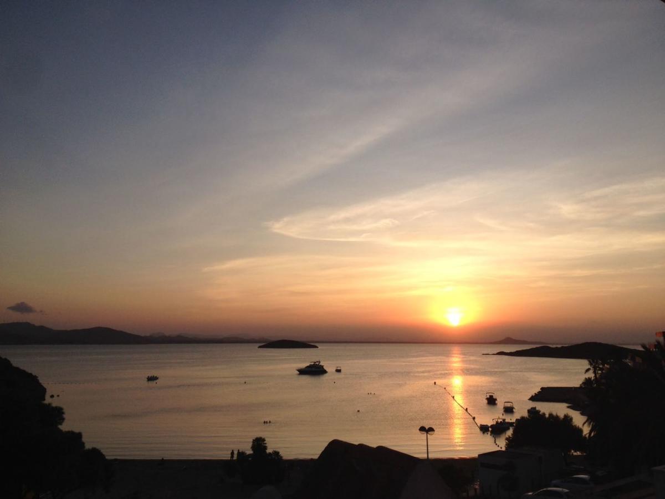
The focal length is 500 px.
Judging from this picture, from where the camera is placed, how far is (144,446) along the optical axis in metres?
55.6

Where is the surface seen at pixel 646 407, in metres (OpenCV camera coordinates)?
(11.86, 5.96, 18.89)

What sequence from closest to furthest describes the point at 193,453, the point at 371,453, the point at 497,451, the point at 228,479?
the point at 371,453, the point at 497,451, the point at 228,479, the point at 193,453

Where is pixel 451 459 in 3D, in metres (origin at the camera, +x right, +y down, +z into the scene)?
(10.40, 18.35, 43.72)

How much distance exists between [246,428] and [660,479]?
60.2 m

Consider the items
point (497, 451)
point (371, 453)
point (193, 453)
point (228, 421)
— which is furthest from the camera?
point (228, 421)

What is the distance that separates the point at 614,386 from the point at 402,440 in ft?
128

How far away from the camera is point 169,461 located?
44562 mm

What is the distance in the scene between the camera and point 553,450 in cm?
2844

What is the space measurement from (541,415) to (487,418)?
45.1 m

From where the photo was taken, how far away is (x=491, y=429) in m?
65.1

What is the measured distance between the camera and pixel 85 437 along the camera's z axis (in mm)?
60906

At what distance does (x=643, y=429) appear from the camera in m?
18.6

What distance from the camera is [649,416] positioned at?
18.6 meters

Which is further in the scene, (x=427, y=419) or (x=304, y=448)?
(x=427, y=419)

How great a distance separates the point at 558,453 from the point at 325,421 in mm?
48141

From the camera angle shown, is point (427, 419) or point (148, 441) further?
point (427, 419)

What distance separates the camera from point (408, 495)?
40.8ft

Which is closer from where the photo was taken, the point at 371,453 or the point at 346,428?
the point at 371,453

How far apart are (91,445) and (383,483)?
5456cm

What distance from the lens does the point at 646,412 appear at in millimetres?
18750

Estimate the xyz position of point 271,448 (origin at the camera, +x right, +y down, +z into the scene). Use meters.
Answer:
(-6.54, 21.21, 53.38)

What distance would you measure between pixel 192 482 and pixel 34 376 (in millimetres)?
13049
